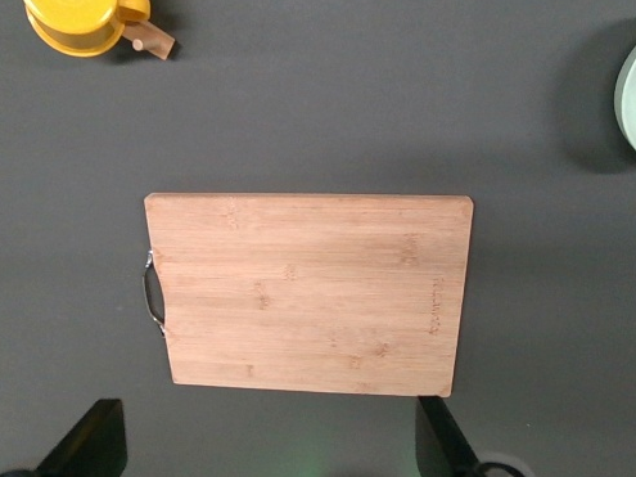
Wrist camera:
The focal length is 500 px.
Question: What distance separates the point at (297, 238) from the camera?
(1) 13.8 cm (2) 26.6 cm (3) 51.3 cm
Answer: 3

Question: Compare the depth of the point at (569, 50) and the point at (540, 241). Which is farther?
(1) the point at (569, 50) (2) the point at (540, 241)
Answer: 2

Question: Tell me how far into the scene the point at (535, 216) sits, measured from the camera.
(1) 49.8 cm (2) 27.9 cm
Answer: 1

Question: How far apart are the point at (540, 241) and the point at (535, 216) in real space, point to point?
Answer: 2.8 cm.

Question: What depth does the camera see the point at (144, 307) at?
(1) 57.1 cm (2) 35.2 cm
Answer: 1

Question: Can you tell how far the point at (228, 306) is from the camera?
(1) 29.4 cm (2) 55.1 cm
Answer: 2

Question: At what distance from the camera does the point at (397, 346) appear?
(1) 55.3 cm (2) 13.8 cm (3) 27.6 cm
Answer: 1

